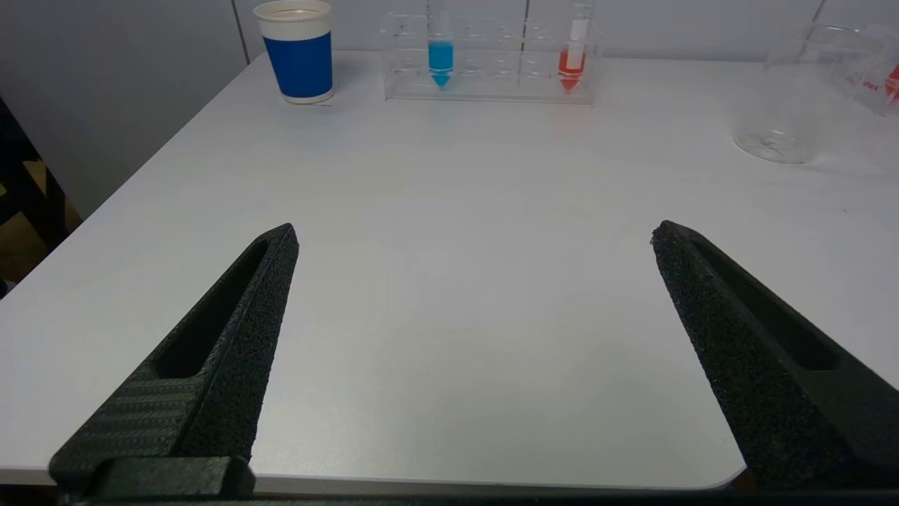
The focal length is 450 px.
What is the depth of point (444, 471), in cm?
20.9
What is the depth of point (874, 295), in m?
0.295
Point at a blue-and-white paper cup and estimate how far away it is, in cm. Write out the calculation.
Pixel: (291, 39)
Opposite edges: (268, 52), (330, 50)
Apparent size = sqrt((330 - 268)**2 + (52 - 50)**2) = 62 px
Real size ~ 6.4 cm
Distance = focal length * real size / apparent size = 450 * 6.4 / 62 = 46.5 cm
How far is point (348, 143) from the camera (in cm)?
44.2
